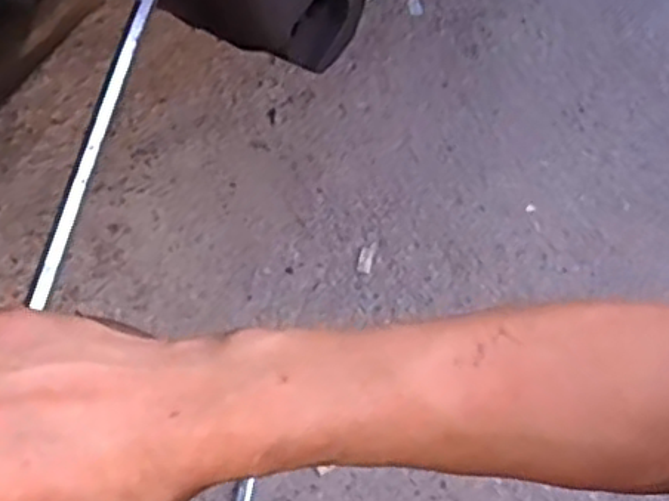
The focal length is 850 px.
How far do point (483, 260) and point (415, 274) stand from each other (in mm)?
65

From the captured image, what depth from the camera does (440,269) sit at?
0.777 metres

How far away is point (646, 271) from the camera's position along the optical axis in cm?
76.8

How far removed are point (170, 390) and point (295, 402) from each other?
0.044 m

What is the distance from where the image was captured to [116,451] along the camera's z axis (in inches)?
11.52

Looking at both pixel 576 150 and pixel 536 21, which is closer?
pixel 576 150

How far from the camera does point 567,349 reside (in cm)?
31.7

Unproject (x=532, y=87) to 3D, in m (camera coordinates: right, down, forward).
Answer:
(0.206, -0.170, 0.872)

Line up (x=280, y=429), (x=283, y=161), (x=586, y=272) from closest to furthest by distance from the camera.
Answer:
(x=280, y=429) → (x=586, y=272) → (x=283, y=161)

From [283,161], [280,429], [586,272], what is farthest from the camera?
[283,161]

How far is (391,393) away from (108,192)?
606 millimetres

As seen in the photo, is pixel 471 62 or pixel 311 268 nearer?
pixel 311 268

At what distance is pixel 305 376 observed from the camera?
1.007 ft

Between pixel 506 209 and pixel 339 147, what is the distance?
17.9cm

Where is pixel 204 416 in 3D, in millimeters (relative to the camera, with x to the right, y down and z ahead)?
(-45, 58, 303)

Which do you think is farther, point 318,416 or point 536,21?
point 536,21

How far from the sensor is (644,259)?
770 millimetres

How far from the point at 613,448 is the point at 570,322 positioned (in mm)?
50

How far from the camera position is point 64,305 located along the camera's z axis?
80.8cm

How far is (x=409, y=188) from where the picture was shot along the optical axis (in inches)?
32.56

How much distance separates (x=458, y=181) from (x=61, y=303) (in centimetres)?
38.6

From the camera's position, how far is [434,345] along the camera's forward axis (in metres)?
0.316

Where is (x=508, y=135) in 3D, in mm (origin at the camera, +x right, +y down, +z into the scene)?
(174, -116, 840)
